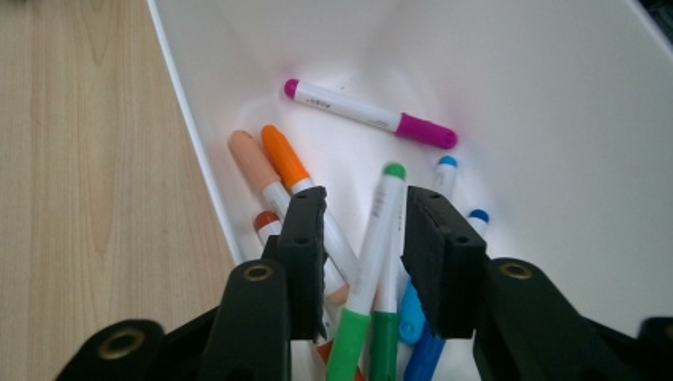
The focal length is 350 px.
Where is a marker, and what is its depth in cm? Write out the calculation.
Position in the image: (410, 127)
Endpoints: (284, 87), (456, 142)
Size in pixels = √((456 − 284)² + (142 − 87)²) = 181 px
Real size ≈ 13.6 cm
Distance from the camera = focal length × real size ÷ size in pixels = 350 × 13.6 ÷ 181 = 26.3 cm
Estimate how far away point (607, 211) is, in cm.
18.2
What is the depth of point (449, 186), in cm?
25.5
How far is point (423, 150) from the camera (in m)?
0.271
